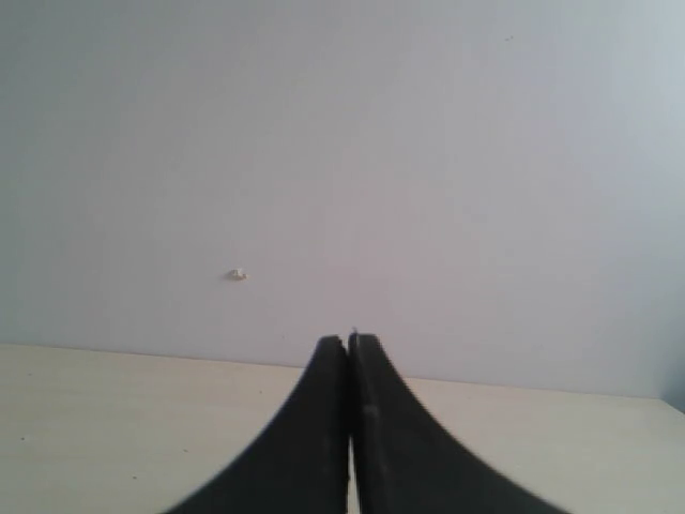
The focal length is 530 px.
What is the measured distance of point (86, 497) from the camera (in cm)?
44.2

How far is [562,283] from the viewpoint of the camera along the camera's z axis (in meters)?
0.860

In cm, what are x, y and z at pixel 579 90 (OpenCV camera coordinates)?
(34.1, -20.4, 75.9)

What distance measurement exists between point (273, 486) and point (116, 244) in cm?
64.0

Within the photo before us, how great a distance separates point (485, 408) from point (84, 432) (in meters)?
0.548

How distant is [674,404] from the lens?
1034 mm

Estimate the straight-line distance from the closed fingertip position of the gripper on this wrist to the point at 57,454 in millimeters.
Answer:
477

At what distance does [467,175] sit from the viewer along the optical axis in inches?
29.58

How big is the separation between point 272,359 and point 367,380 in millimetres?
687

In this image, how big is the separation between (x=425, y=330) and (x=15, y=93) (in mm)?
615

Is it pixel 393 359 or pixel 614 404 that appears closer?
pixel 393 359

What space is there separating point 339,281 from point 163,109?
32.2cm

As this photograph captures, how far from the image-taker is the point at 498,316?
84.5 centimetres

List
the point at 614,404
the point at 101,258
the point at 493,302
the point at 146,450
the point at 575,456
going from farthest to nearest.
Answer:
1. the point at 614,404
2. the point at 493,302
3. the point at 575,456
4. the point at 101,258
5. the point at 146,450

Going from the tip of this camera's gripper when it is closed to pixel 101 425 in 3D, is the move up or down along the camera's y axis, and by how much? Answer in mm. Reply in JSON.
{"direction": "down", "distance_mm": 163}

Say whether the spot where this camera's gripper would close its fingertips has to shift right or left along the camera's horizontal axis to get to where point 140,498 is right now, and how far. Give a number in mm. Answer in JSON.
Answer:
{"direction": "left", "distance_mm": 173}

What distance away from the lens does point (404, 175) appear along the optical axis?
2.377 ft

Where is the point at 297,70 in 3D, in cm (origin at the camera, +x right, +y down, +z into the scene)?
(-5.3, -19.8, 64.2)

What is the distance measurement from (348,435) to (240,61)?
0.587 meters

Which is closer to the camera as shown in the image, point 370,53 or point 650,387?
point 370,53

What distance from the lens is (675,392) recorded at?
3.355ft

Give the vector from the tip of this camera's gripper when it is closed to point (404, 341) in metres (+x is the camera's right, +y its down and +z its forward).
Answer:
(0.095, 0.134, 0.690)

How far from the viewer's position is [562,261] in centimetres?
84.7

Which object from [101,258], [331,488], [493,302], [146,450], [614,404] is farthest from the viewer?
[614,404]

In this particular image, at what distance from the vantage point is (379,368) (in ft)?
0.321

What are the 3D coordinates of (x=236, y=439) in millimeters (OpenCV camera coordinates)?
(-113, 222, 571)
